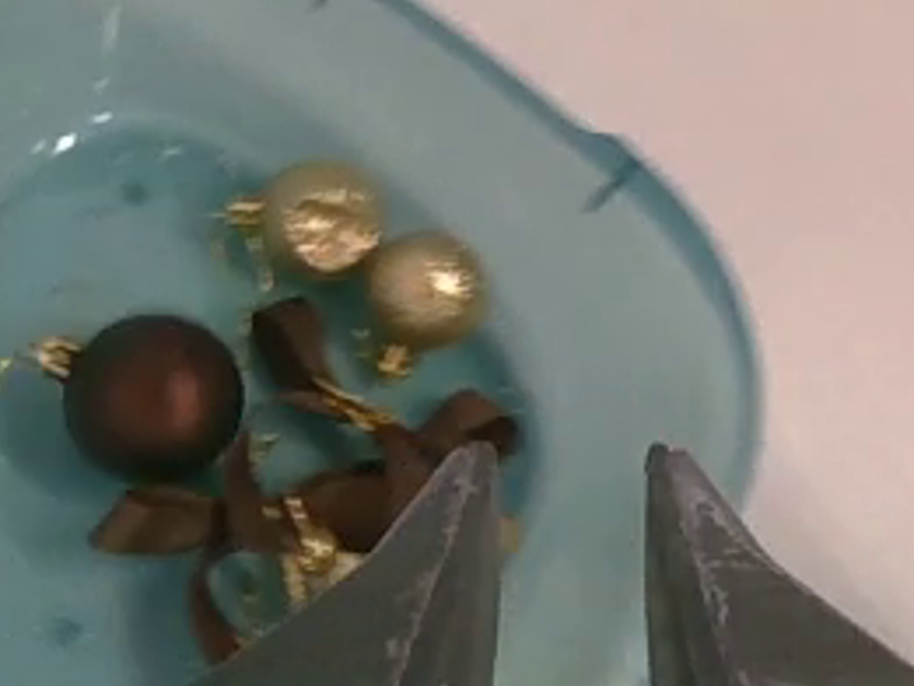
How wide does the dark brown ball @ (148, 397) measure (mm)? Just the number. 47
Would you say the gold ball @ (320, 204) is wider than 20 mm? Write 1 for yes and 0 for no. 1
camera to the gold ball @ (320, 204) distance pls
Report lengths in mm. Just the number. 413
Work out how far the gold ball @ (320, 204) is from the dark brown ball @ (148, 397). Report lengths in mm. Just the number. 83
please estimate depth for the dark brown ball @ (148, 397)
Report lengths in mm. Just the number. 361
